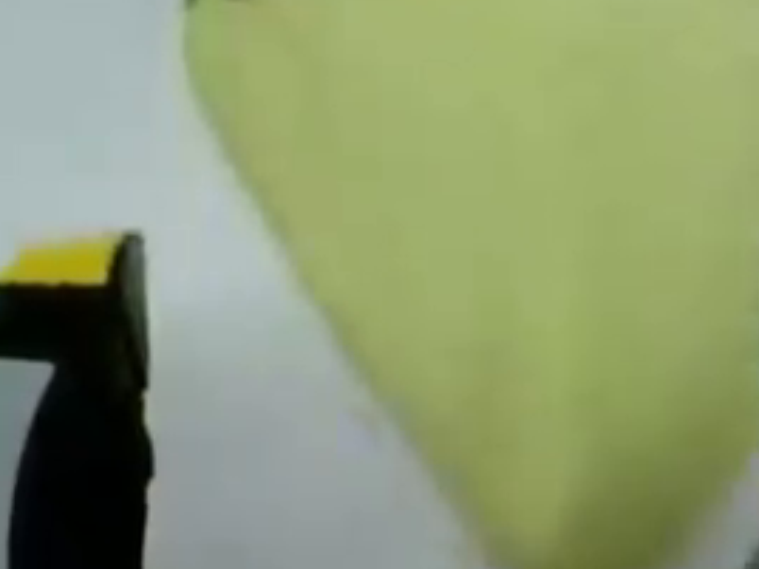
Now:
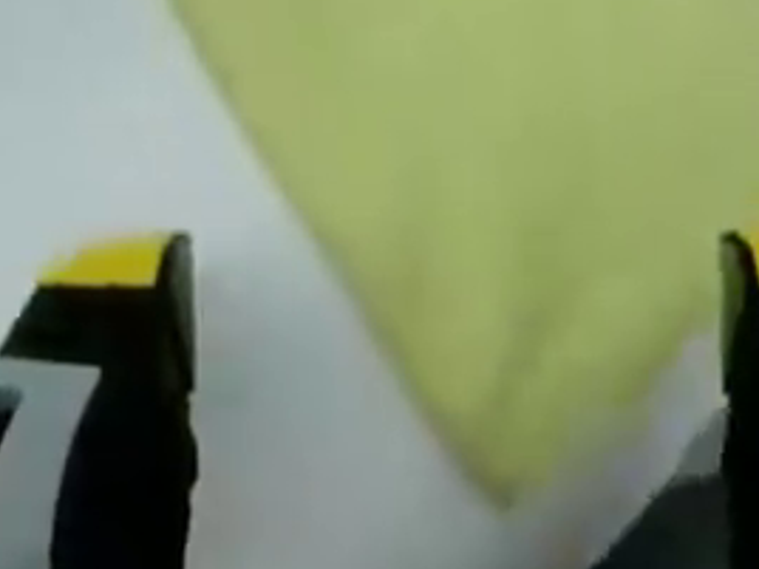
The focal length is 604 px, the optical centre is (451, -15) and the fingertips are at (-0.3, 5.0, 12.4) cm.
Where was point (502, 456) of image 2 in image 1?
[538, 553]
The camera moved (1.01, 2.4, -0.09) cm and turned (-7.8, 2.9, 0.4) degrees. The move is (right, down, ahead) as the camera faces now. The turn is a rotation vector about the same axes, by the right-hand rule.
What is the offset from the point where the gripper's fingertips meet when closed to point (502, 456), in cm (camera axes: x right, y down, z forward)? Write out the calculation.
Match in image 1: (538, 553)
Lens distortion: too large to triangulate
Estimated depth: about 11.4 cm
Right of the camera: about 1.2 cm
Down from the camera: about 11.5 cm
Offset = (right, down, depth) - fingertips = (1.2, 11.5, 11.4) - (-0.3, 5.0, 12.4) = (1.5, 6.5, -1.0) cm
Between the fingers? no
